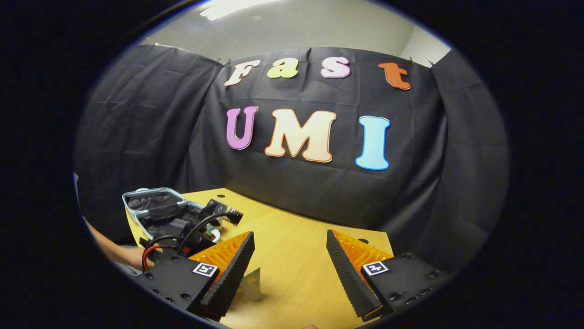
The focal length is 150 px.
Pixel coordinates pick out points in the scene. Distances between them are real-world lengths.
Tell me how far it is between the spot at x=362, y=121 and the spot at x=403, y=165. Tell me briefly.
~13.5 in
Tell me how far it is between the spot at x=378, y=87 and the spot at x=205, y=78. Tell me briefly.
~55.0 in
Tell me how far it is between the spot at x=295, y=175 and the spot at x=310, y=246. Tell me briefly.
~16.7 in
